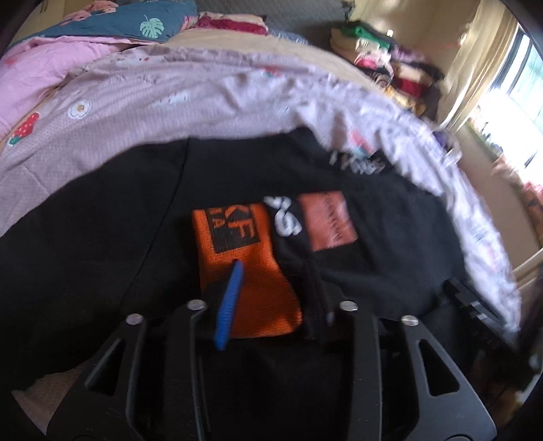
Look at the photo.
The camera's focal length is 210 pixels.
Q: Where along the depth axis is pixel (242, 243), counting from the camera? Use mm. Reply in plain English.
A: From where the picture was taken, pixel (242, 243) is about 130 millimeters away.
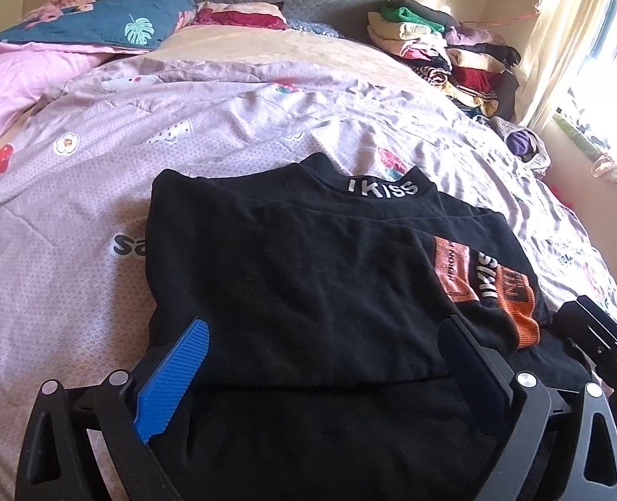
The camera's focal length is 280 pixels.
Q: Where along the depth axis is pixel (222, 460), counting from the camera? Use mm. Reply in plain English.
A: From where the picture was taken, pixel (222, 460) is about 110 millimeters away.
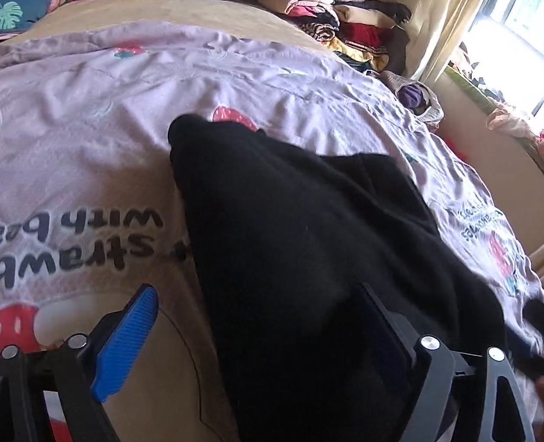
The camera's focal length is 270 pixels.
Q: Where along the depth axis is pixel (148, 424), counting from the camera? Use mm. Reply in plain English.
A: From where the picture was taken, pixel (148, 424) is about 91 millimeters away.
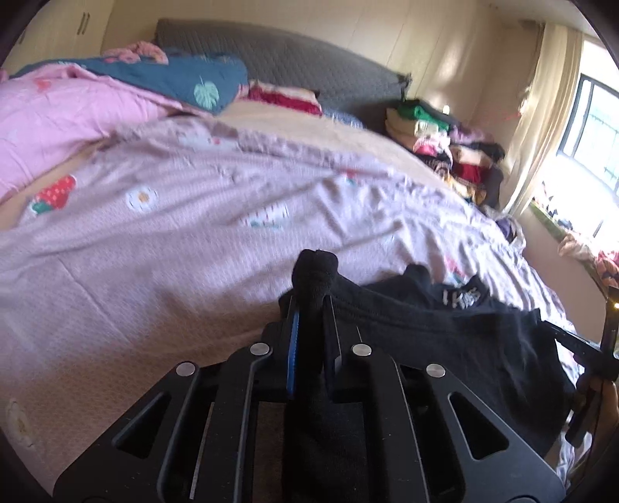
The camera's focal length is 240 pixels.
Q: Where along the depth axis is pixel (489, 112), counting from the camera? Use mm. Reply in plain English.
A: From where the picture was taken, pixel (489, 112) is about 1653 millimeters away.
